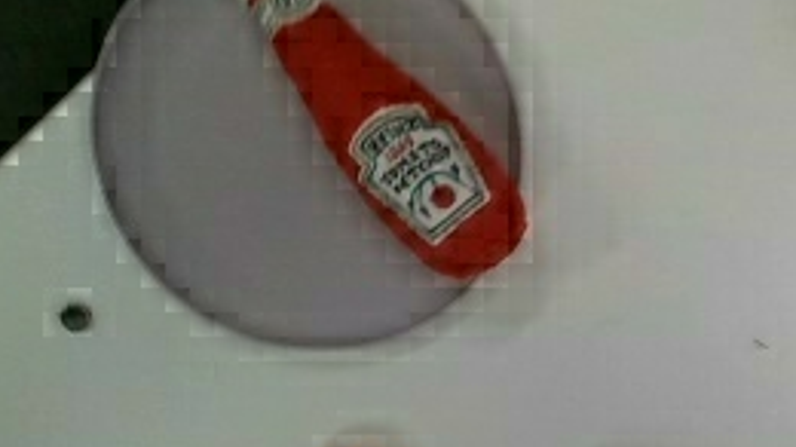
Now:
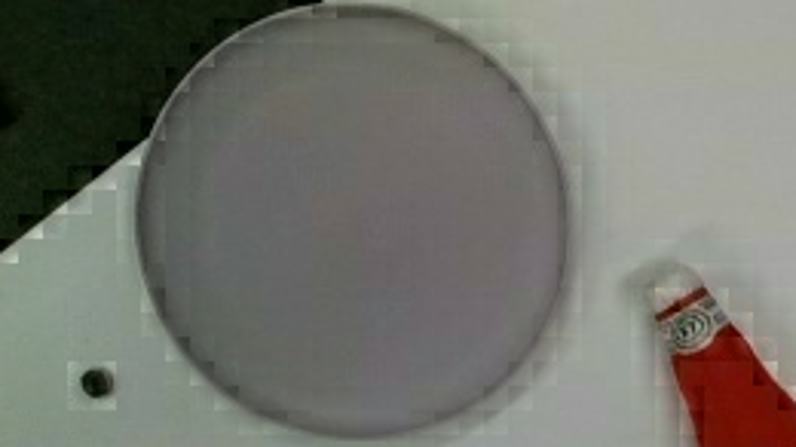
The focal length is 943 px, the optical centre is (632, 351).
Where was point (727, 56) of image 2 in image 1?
[736, 193]
